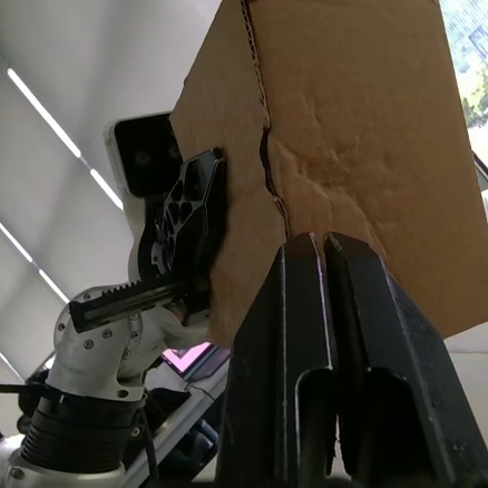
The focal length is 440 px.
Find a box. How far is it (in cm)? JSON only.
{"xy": [321, 81], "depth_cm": 11.4}
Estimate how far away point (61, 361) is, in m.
0.25
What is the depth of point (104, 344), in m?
0.25
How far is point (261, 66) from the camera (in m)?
0.11
